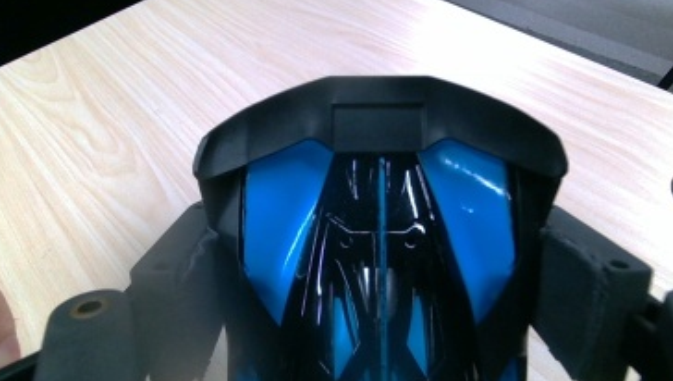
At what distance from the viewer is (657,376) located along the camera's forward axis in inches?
2.39

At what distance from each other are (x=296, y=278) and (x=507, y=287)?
0.04 meters

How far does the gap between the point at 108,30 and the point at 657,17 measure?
1674 millimetres

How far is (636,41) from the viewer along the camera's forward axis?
4.636 ft

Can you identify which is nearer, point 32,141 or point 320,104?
point 320,104

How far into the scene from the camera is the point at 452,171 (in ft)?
0.25

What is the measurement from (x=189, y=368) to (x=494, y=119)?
7.1 centimetres

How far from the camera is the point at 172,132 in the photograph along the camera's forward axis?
334 mm

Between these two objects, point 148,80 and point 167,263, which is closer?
point 167,263

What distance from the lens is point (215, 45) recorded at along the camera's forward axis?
0.40 meters

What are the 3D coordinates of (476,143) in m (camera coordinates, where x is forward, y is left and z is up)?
(0.076, -0.026, 0.009)

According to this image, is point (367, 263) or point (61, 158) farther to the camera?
point (61, 158)

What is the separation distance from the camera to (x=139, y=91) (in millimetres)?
369

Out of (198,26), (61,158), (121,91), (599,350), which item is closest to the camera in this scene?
(599,350)

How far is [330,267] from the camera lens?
7.8 centimetres

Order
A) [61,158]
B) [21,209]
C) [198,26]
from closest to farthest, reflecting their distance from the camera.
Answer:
[21,209]
[61,158]
[198,26]

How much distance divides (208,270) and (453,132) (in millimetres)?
53

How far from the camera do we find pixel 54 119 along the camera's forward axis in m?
0.35

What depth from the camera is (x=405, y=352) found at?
0.08 meters

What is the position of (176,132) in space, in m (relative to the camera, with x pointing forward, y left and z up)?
(0.333, 0.133, 0.048)

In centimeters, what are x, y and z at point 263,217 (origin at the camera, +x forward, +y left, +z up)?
(7.7, 1.4, -0.5)

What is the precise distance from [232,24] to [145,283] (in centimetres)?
41.3

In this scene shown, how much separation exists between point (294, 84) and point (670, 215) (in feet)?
0.96
